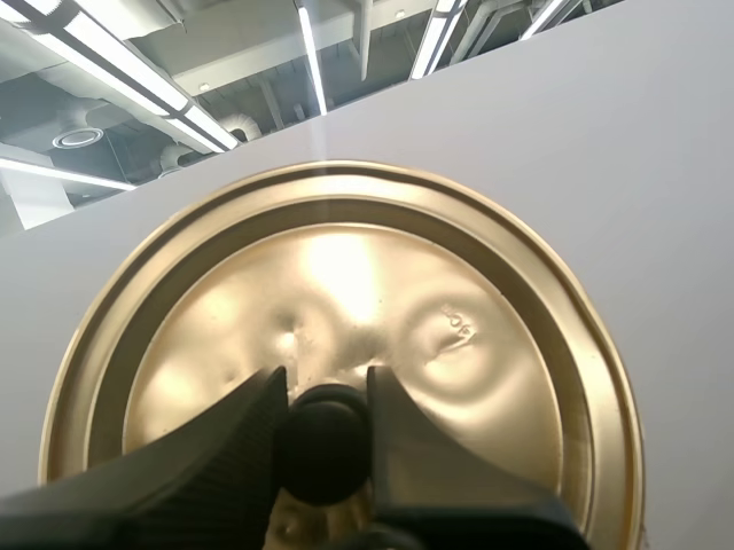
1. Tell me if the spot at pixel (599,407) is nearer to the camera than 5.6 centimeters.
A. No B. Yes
A
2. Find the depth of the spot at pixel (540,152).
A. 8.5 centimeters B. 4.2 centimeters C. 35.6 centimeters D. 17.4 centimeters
C
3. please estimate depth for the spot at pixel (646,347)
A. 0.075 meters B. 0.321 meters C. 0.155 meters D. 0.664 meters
B
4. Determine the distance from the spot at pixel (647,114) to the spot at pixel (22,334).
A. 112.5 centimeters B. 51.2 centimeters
B
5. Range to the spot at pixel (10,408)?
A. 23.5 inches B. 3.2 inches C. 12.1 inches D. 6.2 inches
C
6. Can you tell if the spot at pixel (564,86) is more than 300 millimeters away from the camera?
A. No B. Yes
B
